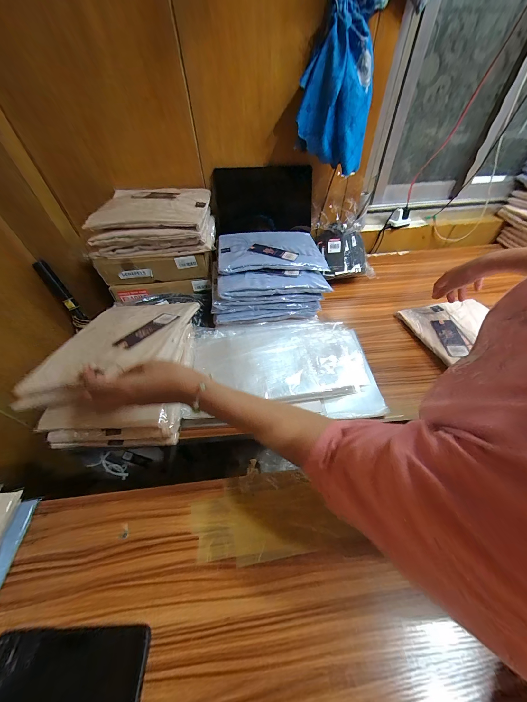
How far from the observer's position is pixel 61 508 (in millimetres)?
367

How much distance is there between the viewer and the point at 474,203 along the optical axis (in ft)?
2.68

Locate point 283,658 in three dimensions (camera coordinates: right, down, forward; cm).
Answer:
(2.2, 33.9, 26.6)

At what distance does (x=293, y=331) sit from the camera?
1.780 ft

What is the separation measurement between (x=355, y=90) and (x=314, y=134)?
0.10m

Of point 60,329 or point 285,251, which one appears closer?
point 285,251

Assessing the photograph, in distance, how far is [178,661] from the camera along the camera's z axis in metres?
0.27

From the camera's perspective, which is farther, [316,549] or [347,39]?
[347,39]

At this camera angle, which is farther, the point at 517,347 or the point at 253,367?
the point at 253,367

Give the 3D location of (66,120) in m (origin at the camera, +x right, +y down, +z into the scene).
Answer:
(-0.460, -0.537, 0.562)

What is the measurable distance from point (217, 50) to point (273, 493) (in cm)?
80.9

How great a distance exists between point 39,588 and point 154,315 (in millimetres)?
417

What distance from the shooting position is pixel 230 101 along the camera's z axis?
561 mm

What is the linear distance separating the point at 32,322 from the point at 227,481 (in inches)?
27.54

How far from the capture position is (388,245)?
867 millimetres

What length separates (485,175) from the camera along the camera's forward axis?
77.3cm

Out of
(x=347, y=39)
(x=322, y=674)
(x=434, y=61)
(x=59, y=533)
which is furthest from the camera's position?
(x=434, y=61)

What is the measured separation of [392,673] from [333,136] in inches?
34.19

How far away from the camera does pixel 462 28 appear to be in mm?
665

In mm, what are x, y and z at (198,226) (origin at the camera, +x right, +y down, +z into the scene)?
(-145, -278, 537)

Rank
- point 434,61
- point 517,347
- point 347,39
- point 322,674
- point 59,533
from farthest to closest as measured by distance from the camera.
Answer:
point 434,61
point 347,39
point 59,533
point 322,674
point 517,347

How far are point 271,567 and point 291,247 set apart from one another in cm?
62.1

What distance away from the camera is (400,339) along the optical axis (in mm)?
585
